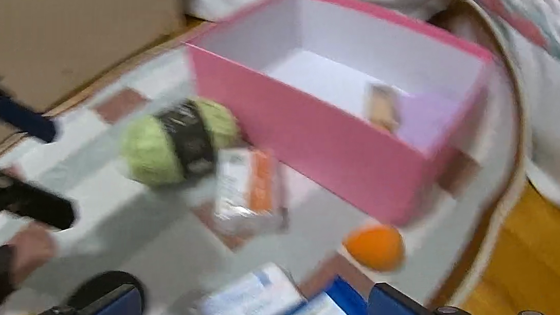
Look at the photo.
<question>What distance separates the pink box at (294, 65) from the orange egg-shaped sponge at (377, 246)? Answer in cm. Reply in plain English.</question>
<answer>The segment joining the pink box at (294, 65) and the orange egg-shaped sponge at (377, 246) has a length of 31.7 cm.</answer>
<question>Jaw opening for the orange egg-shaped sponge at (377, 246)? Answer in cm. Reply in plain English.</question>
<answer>The orange egg-shaped sponge at (377, 246) is roughly 3.7 cm across.</answer>
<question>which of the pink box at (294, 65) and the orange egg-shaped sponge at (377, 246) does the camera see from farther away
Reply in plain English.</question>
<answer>Of the pair the pink box at (294, 65) and the orange egg-shaped sponge at (377, 246), the one farther out is the pink box.</answer>
